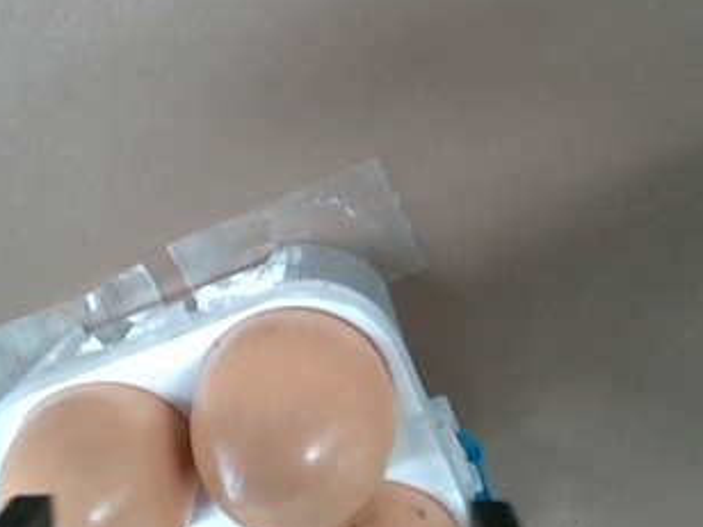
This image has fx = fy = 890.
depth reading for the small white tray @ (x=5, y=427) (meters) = 0.19
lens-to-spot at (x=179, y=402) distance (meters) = 0.19
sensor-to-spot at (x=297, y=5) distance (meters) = 0.20
